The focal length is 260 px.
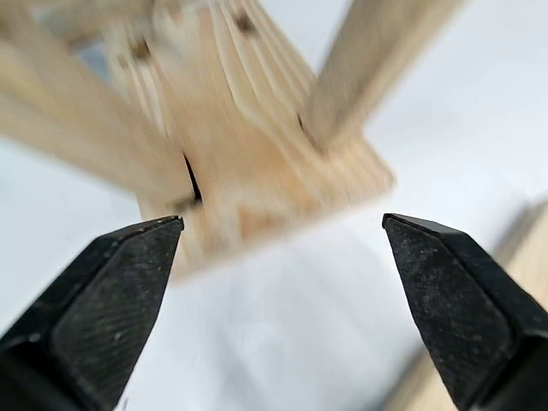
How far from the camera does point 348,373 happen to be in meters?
0.133

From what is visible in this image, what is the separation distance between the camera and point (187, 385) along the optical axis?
133 mm

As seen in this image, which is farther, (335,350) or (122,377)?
(335,350)

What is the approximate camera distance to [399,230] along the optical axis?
0.089 metres

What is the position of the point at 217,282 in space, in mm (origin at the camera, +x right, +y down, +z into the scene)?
(-36, 40, 154)

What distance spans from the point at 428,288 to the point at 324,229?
94 mm

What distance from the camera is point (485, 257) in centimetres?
6.1

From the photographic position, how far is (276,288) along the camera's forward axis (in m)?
0.153

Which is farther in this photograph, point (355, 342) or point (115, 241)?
point (355, 342)

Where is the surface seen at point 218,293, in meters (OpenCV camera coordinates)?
(-0.035, 0.046, 0.152)

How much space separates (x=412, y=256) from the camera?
3.14 inches

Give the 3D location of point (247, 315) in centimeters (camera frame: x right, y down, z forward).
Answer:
(-1.8, 5.7, 14.7)

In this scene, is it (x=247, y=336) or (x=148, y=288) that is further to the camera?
(x=247, y=336)

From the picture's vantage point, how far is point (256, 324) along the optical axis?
14.5cm

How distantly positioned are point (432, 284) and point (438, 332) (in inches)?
0.48

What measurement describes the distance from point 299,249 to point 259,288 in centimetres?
3.4

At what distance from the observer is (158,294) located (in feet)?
0.264

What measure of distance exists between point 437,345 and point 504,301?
0.94 inches

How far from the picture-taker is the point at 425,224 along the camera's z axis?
7.8 centimetres

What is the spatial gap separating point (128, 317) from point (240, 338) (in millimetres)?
88

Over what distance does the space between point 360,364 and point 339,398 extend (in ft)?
0.062
